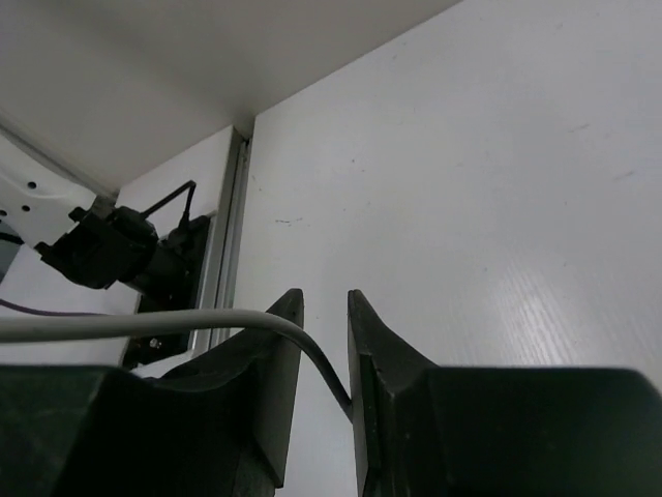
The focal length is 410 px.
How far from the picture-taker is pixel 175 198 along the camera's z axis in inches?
25.02

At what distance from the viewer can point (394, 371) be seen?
0.076 meters

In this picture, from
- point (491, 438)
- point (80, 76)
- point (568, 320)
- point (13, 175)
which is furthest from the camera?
point (80, 76)

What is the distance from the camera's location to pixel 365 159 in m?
0.464

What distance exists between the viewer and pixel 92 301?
23.70 inches

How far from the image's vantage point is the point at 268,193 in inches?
20.71

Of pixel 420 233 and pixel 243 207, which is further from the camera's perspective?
pixel 243 207

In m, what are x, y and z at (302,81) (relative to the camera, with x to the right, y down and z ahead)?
(-0.058, -0.252, 0.622)

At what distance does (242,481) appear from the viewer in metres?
0.083

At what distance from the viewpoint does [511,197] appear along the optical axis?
1.126 ft

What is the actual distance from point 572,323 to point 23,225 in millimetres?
460

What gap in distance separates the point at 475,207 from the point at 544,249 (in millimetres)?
72

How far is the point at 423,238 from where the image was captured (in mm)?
366

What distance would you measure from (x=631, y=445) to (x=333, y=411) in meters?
0.313

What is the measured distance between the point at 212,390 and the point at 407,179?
374 millimetres

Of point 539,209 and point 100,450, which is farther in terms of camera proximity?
point 539,209

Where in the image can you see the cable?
(155, 324)

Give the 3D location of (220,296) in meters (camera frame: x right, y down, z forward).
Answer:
(-0.139, 0.059, 0.472)
